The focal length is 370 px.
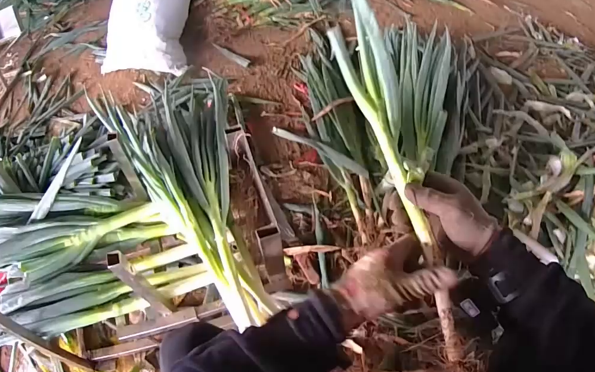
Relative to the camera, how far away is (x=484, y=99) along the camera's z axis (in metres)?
1.234

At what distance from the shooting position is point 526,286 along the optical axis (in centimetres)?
33.5

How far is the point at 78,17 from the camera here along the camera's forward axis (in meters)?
1.851

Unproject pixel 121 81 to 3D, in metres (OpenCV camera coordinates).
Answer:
(-0.811, -0.428, 1.458)

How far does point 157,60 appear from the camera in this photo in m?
1.393

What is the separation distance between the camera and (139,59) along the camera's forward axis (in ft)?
4.615

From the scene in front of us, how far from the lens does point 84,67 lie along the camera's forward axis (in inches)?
60.73

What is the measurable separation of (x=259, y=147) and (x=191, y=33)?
75.1cm

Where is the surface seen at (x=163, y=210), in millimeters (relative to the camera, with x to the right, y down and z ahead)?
(-299, 57, 769)

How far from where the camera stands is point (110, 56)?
4.677ft

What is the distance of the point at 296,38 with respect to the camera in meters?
1.533

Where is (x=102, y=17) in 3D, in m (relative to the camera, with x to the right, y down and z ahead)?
(-1.339, -0.999, 1.945)

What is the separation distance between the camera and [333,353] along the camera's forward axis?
0.363 meters
